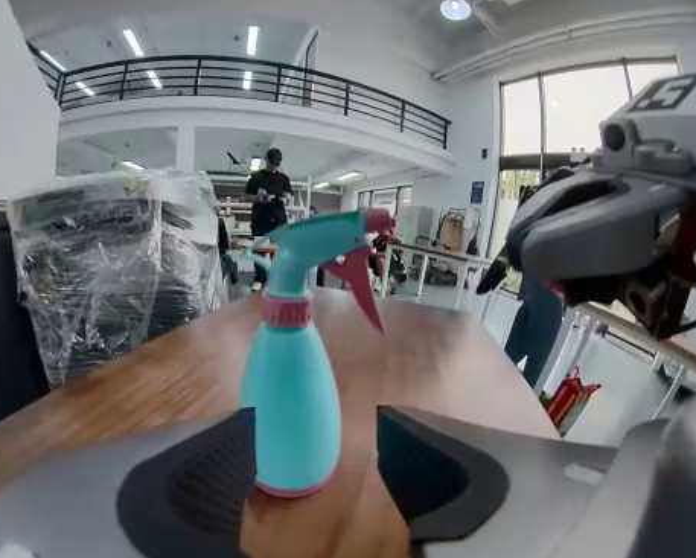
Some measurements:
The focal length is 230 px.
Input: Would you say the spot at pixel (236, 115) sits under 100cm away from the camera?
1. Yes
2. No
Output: 2
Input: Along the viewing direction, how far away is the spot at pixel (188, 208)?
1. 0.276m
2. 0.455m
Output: 2
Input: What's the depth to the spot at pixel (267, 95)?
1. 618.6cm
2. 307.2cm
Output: 2
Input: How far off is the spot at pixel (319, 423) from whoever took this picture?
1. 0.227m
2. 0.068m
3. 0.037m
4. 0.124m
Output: 4
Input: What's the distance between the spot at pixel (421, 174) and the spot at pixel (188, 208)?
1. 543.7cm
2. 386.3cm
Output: 1
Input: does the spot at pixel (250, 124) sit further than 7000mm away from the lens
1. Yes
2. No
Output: 2
